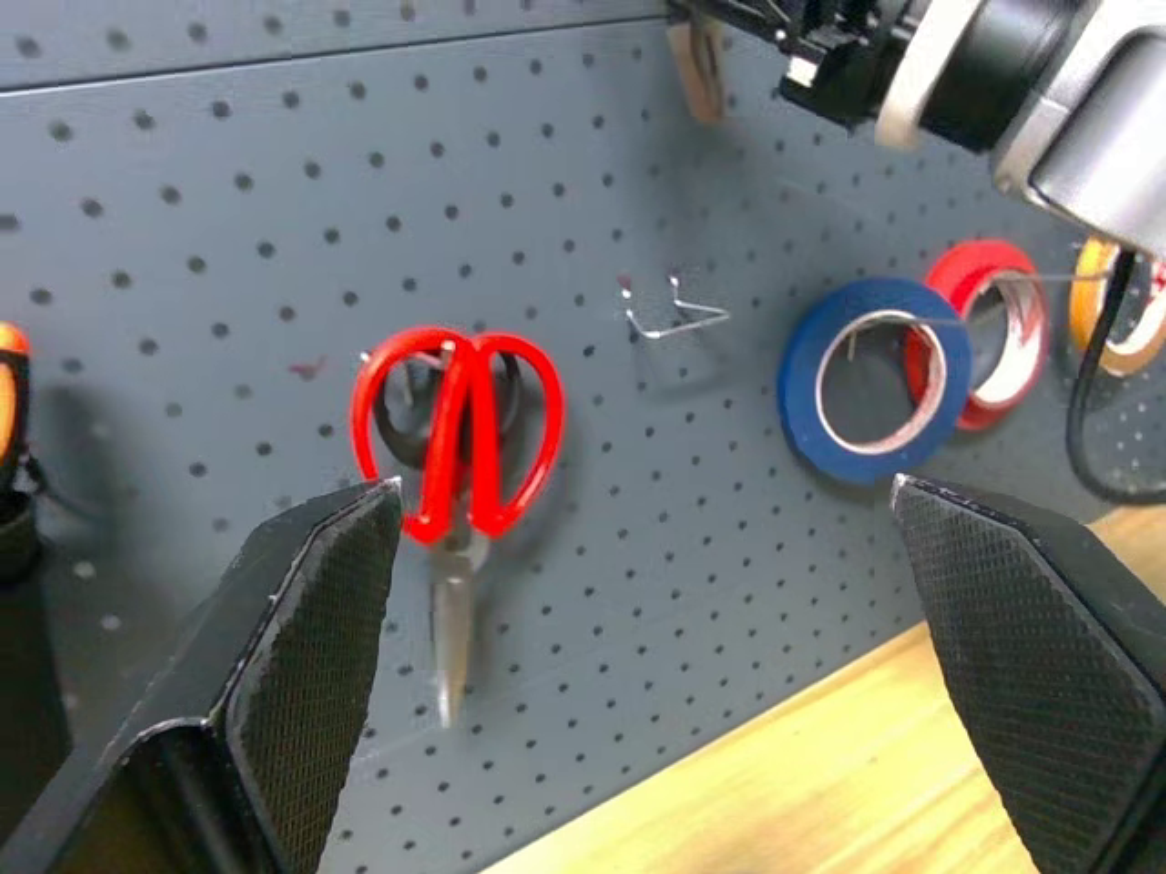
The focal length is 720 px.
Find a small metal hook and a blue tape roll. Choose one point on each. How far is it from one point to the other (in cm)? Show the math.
Small metal hook: pixel (715, 314), depth ~ 35.6 cm
Blue tape roll: pixel (857, 301), depth ~ 37.0 cm
Gap across the image ~ 7.8 cm
Depth gap = 37.0 - 35.6 = 1.4 cm
Total distance = sqrt(gap across the image**2 + depth gap**2) = sqrt(7.8**2 + 1.4**2) = 7.9 cm
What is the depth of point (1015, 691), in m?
0.076
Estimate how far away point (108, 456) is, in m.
0.260
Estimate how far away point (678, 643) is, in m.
0.399
